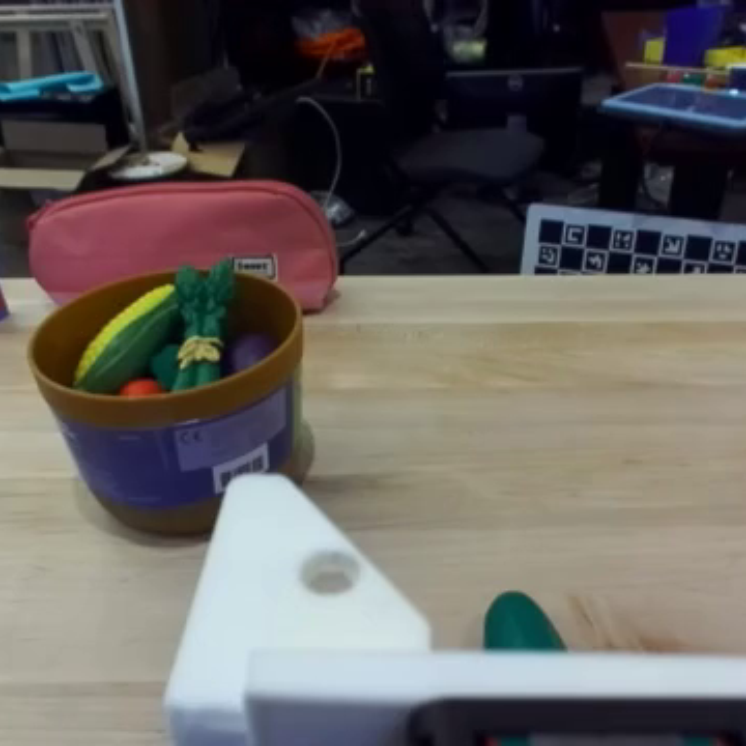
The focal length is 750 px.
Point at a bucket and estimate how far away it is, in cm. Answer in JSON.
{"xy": [173, 434], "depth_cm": 35.4}
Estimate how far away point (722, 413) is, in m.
0.498
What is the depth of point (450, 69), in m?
3.384
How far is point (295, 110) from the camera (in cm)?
305.0
